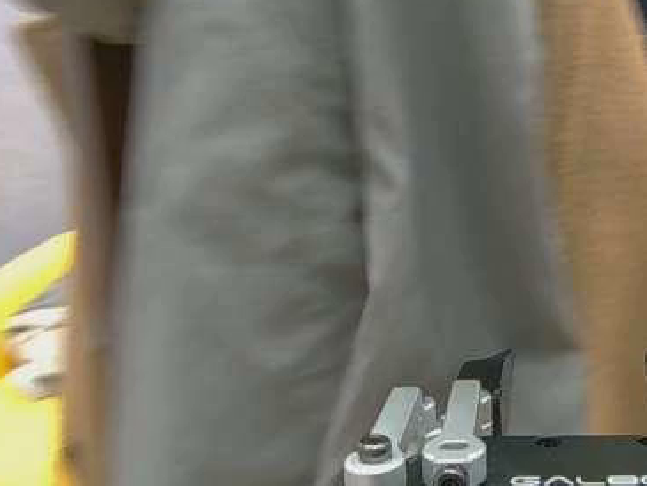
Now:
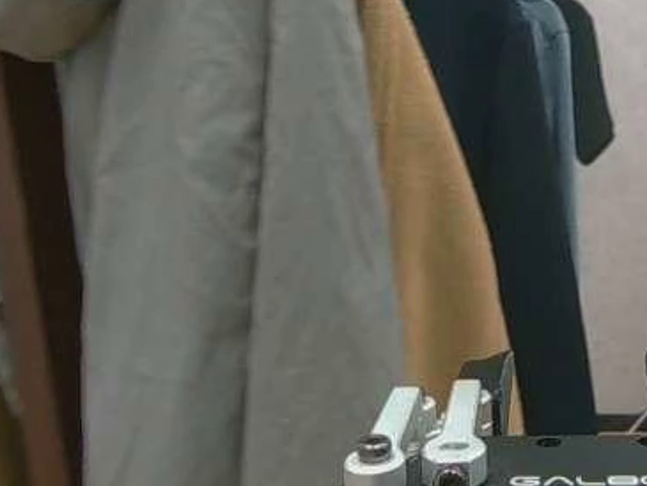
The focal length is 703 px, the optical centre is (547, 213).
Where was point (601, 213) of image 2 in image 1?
out of view
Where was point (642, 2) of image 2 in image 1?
out of view
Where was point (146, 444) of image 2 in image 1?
out of view
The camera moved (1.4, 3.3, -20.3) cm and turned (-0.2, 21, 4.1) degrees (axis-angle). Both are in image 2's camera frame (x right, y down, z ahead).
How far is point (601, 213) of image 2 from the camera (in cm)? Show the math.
Match in image 1: out of view, so can't triangulate
Depth ≈ 208.5 cm
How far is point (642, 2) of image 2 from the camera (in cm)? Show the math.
Match in image 1: out of view, so can't triangulate
Depth ≈ 196.6 cm
